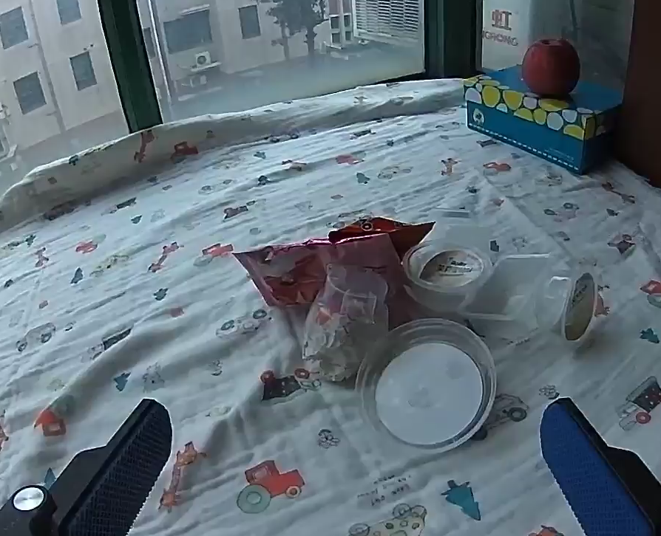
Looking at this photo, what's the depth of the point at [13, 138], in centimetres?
57.7 cm.
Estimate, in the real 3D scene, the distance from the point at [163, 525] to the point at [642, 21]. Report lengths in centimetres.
71.2 cm.
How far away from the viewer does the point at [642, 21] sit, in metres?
0.410 m.
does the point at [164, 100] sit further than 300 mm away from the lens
Yes.
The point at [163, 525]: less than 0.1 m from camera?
No.
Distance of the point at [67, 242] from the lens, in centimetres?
54.8 cm.
